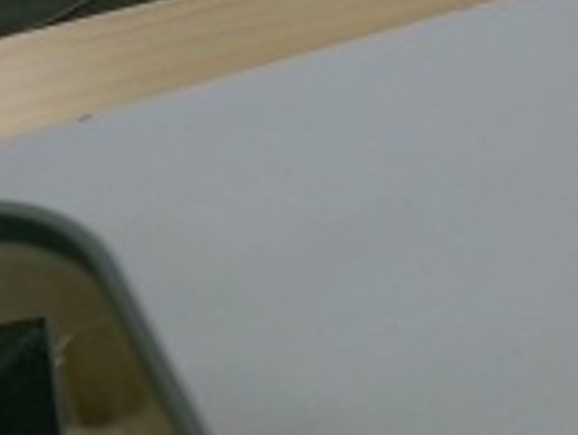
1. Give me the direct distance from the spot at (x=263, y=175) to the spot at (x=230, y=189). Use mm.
17
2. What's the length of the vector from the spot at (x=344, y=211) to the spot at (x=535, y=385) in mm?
108
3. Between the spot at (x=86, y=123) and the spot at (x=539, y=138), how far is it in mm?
208
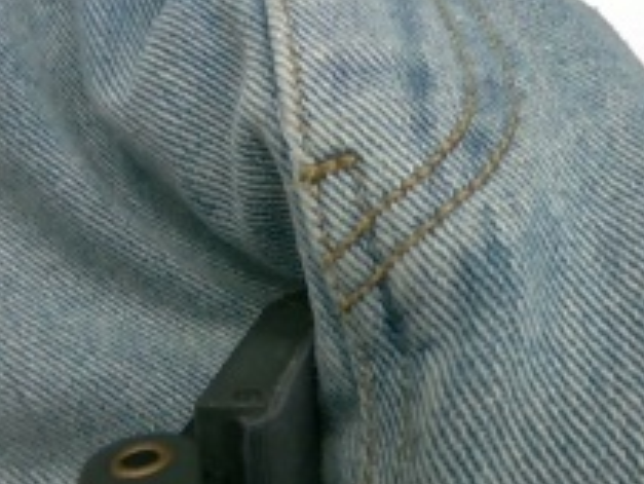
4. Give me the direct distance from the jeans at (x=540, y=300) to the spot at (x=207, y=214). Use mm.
47
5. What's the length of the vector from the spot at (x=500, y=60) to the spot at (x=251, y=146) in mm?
34
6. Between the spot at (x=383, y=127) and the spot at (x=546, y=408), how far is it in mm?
38
